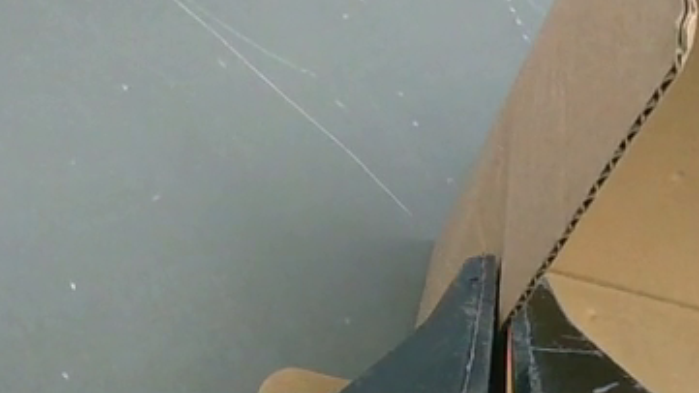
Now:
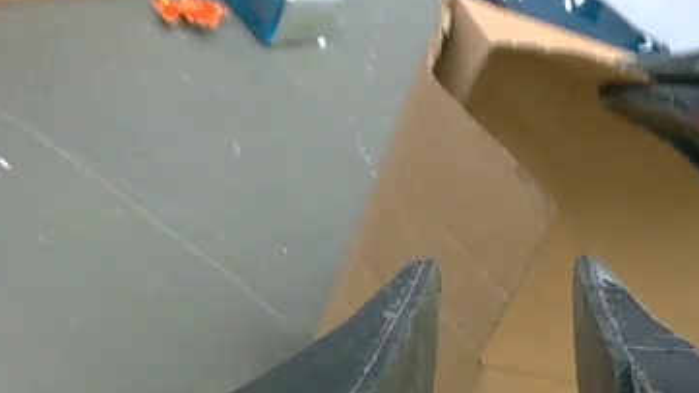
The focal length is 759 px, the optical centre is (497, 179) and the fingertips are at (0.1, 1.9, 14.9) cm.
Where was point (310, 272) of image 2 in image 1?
[445, 155]
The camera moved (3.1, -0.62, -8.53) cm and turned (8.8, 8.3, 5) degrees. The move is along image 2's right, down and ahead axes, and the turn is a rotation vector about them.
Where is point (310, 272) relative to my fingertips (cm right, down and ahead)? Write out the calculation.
Match in image 1: (445, 155)
Lens distortion: small
Corrected for the turn = (445, 155) rotated by (-8.8, -8.3, -5) degrees = (335, 283)
Parallax in x = 335 - 310 = 25 px
Pixels from centre = 335 - 497 = -162 px
Depth = (focal length * move right - pixels from centre * move ahead) / parallax = (759 * 3.1 - (-162) * (-8.53)) / 25 = (2352.9 - 1381.86) / 25 = 971.04 / 25 = 38.8 cm
Right of the camera = (x - centre x) * depth / focal length = (310 - 497) * 38.8 / 759 = -9.6 cm
Down from the camera = (y - centre y) * depth / focal length = (272 - 179) * 38.8 / 759 = 4.8 cm
From the fingertips = (right, down, depth) - fingertips = (-9.6, 4.8, 38.8) - (0.1, 1.9, 14.9) = (-9.7, 2.9, 23.9) cm
Would closing now pinch that exact spot? no
